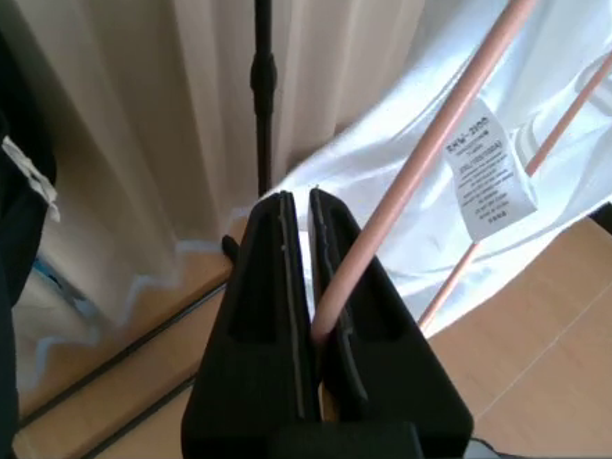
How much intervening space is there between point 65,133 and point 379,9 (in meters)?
0.628

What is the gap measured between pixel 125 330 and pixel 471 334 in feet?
3.109

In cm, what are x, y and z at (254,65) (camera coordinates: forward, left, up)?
(53.9, 6.3, 19.7)

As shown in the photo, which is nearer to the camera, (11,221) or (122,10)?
(11,221)

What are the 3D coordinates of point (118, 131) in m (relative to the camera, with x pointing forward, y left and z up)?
(0.729, 0.315, 0.165)

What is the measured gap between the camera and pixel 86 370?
1.131 m

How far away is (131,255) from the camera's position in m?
1.088

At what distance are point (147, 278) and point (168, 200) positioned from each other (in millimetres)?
305

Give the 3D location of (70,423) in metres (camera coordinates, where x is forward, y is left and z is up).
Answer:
(1.070, 0.588, -0.485)

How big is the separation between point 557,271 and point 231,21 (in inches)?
46.61

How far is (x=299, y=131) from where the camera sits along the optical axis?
108.1 centimetres

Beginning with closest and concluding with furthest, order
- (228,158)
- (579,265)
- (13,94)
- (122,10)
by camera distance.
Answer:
(13,94) < (122,10) < (228,158) < (579,265)

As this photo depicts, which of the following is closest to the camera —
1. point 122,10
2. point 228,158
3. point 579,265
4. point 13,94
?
point 13,94

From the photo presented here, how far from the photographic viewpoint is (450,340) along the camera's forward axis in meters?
1.265

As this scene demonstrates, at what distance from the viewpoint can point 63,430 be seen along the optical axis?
1.061 m

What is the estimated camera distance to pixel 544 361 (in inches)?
49.68

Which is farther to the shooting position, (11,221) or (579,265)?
(579,265)

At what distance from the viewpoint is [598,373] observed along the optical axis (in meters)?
1.256

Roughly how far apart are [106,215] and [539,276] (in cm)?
120.2

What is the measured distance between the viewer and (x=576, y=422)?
1.190 meters

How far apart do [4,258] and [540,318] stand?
4.324 feet

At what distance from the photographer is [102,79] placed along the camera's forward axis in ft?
2.123

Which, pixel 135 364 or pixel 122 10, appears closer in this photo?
pixel 122 10
